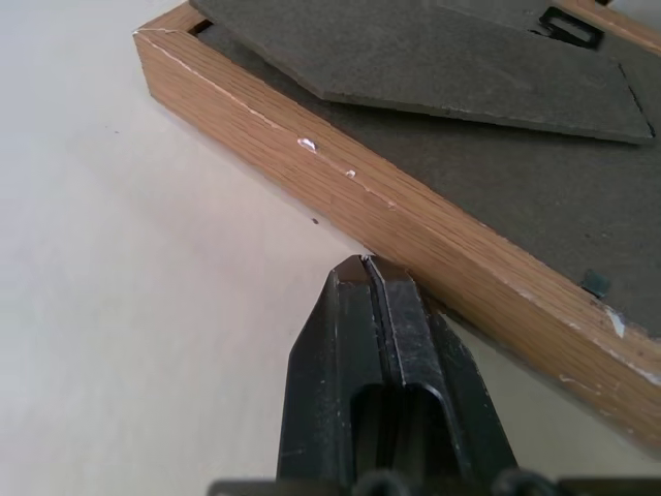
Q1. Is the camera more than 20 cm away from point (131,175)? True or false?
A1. false

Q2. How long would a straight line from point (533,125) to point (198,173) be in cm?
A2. 8.9

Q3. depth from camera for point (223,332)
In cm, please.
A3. 9.1

